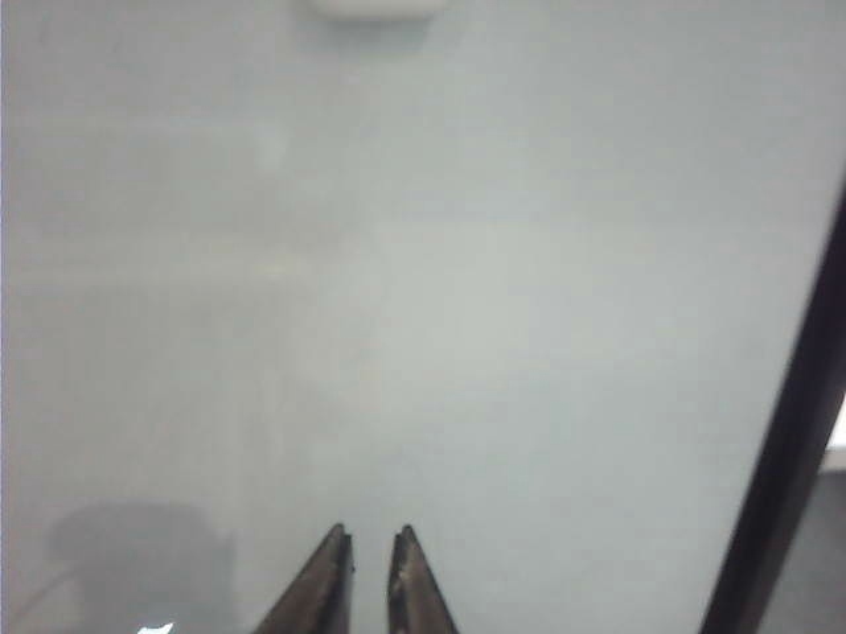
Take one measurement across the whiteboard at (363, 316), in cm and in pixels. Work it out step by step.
Real span: about 46.2 cm
Edges: (9, 316), (800, 316)
Span in the image = 800 - 9 = 791 px
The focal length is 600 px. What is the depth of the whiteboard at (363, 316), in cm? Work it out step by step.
Distance = focal length * real span / span in the image = 600 * 46.2 / 791 = 35.0 cm
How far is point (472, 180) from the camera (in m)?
0.315
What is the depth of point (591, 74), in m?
0.303
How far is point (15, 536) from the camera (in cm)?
35.6
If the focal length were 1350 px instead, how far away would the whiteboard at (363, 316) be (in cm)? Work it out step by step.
Distance = focal length * real span / span in the image = 1350 * 46.2 / 791 = 78.8 cm
